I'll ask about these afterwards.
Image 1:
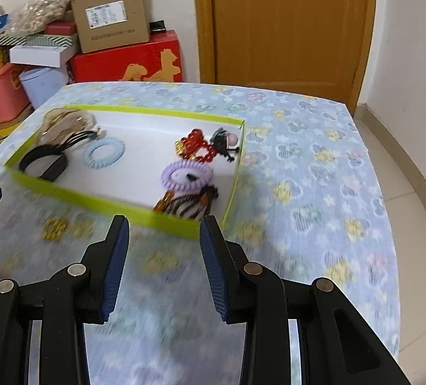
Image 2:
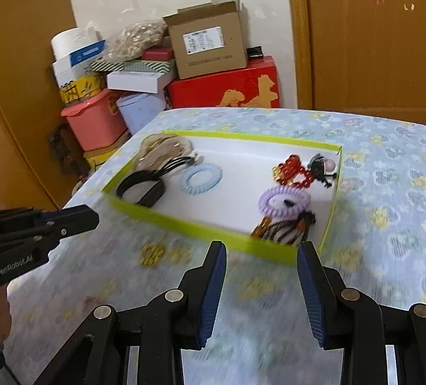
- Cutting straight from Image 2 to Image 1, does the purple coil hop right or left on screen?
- left
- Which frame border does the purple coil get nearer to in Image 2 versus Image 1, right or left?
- right
